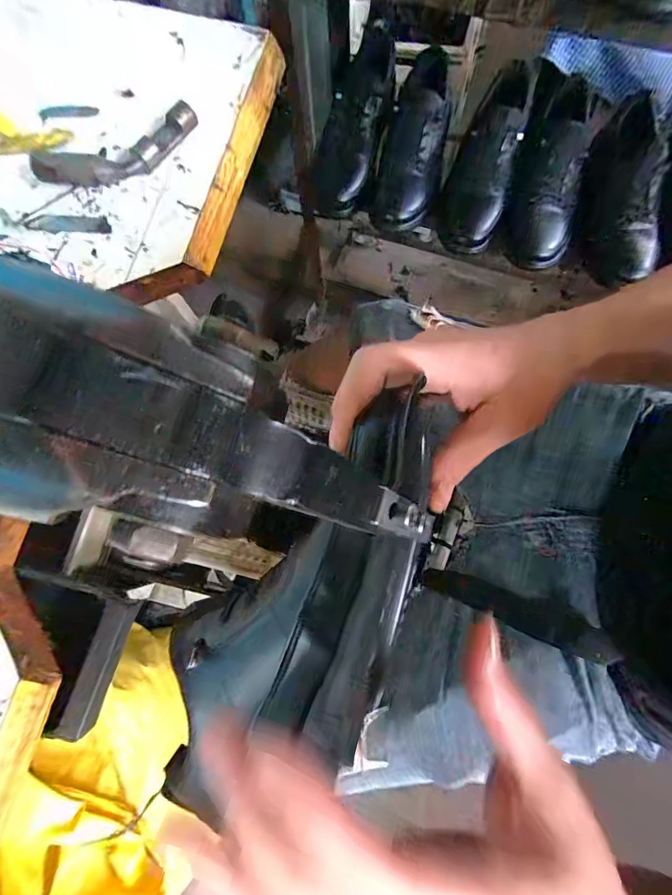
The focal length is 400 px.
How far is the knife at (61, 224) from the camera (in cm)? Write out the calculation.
Opposite edges: (22, 224), (111, 225)
Actual size parallel to the image plane ~ 8.7 cm
Apparent size = sqrt((111 - 22)**2 + (225 - 224)**2) = 89 px
Depth = focal length * actual size / apparent size = 400 * 8.7 / 89 = 39.1 cm
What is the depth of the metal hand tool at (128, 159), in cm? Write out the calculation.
Opposite edges: (35, 177), (197, 119)
Actual size parallel to the image plane ~ 17.0 cm
Apparent size = sqrt((197 - 35)**2 + (177 - 119)**2) = 172 px
Depth = focal length * actual size / apparent size = 400 * 17.0 / 172 = 39.5 cm
